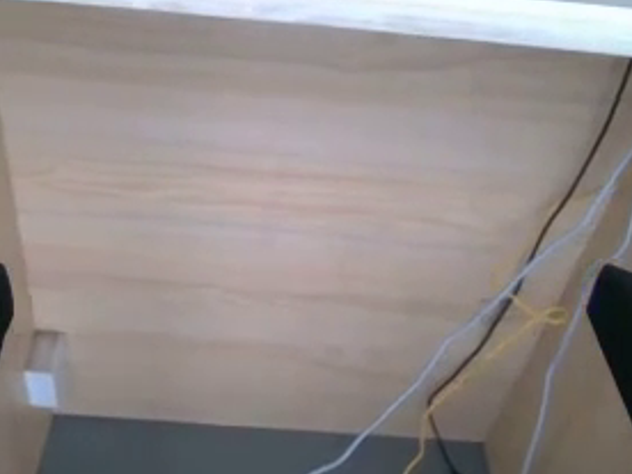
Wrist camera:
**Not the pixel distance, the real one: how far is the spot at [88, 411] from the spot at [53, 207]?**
The distance is about 41.3 cm.

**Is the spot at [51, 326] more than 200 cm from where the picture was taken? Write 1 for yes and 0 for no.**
0

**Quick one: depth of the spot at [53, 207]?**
It's about 93.4 cm away.

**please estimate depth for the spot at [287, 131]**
The spot at [287, 131] sits about 88.8 cm away.

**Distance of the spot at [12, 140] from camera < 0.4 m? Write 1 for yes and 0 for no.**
0

